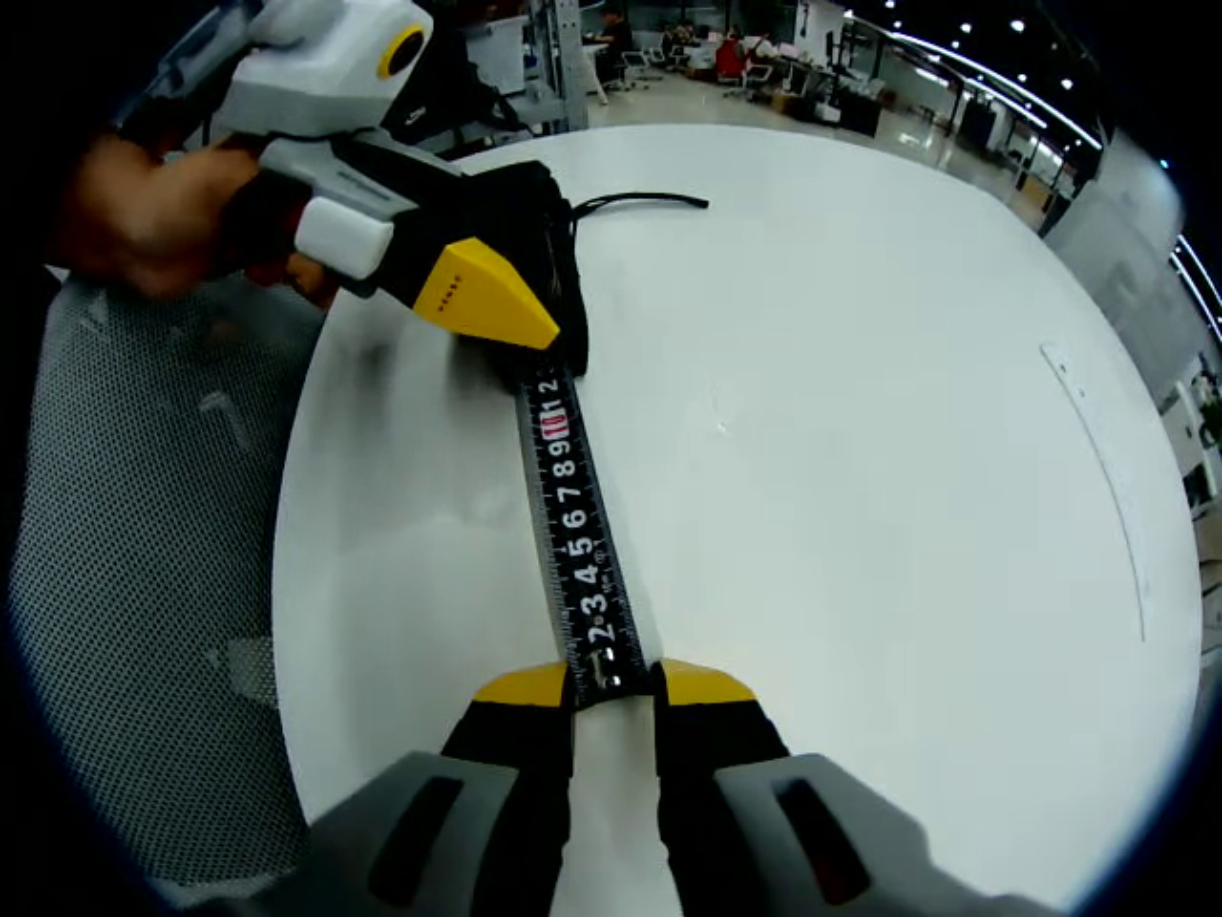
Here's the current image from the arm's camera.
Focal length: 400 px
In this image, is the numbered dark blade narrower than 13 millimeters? no
